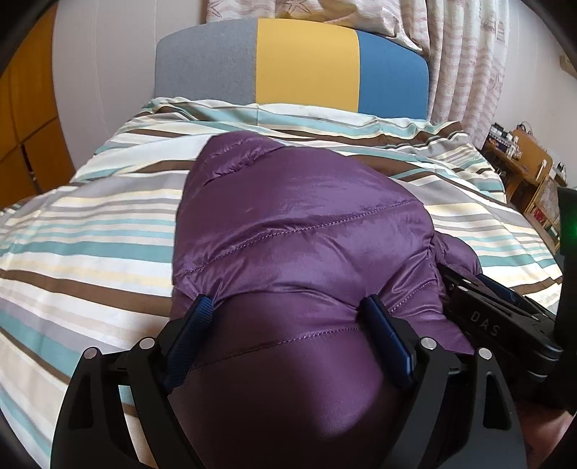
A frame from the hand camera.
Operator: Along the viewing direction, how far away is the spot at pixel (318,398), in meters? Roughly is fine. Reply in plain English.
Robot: Looking through the camera, the spot at pixel (318,398) is about 0.07 meters away.
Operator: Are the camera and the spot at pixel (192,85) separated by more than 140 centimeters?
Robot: No.
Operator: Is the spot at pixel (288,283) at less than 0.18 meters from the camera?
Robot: Yes.
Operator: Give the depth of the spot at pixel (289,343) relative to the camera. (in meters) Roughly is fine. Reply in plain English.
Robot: The camera sees the spot at pixel (289,343) at a depth of 0.09 meters.
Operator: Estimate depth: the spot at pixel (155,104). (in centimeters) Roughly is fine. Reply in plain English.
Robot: In this image, the depth of the spot at pixel (155,104) is roughly 56 centimeters.
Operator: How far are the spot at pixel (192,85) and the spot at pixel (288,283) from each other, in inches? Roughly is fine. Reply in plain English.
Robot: From the spot at pixel (192,85) to the spot at pixel (288,283) it is 32 inches.
